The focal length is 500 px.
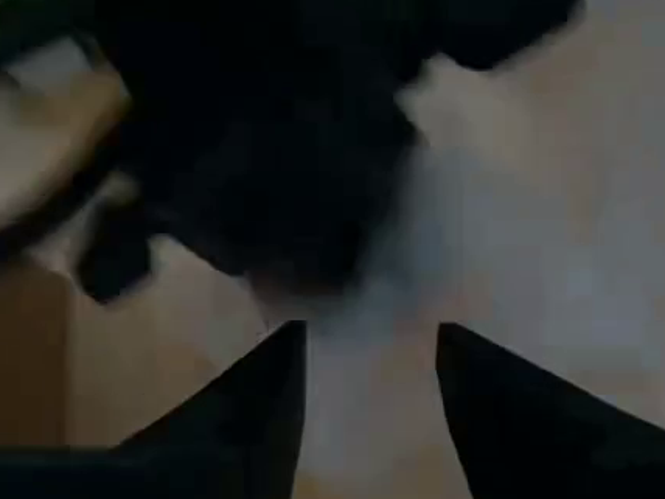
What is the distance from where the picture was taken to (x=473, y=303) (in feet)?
0.876

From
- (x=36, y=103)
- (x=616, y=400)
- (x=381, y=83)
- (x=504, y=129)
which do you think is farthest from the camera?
(x=36, y=103)

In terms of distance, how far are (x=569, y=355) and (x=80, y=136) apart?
1.348 feet

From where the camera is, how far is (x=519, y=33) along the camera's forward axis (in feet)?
0.478

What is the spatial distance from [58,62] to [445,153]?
1.230 ft

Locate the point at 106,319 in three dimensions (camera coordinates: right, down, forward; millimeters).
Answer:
(-157, 48, 344)

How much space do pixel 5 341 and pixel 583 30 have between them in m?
0.401

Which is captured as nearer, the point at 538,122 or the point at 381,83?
the point at 381,83

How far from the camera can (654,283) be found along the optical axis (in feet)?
0.790

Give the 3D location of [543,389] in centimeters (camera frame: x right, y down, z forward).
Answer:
(3.1, 2.0, 7.3)

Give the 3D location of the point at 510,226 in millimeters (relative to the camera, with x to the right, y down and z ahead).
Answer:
(97, -13, 277)

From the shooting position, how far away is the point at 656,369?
0.226 metres

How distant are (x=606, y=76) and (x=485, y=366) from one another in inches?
10.97

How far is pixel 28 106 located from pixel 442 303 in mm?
434

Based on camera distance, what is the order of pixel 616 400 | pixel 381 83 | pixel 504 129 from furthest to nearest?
1. pixel 504 129
2. pixel 616 400
3. pixel 381 83

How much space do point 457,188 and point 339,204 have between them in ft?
0.461

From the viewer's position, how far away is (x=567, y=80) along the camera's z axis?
0.992 feet

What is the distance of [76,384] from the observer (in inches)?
12.99

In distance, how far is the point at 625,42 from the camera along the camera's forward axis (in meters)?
0.300

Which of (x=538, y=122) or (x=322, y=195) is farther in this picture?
(x=538, y=122)

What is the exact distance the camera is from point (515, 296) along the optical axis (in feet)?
0.857

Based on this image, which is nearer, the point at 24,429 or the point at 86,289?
the point at 86,289

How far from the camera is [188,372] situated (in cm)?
30.8
